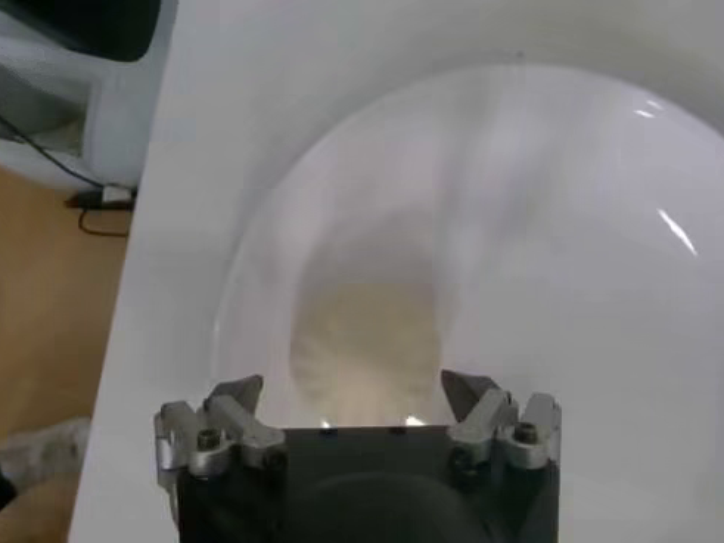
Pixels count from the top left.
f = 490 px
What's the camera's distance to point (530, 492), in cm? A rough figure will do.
That's 14 centimeters.
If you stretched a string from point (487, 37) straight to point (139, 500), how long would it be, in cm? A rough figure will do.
approx 33 centimeters
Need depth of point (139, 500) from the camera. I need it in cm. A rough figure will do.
Depth: 27 centimeters.
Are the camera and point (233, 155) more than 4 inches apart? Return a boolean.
True
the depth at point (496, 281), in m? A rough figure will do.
0.27 meters or so.
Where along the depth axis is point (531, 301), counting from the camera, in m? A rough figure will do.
It's about 0.27 meters away.
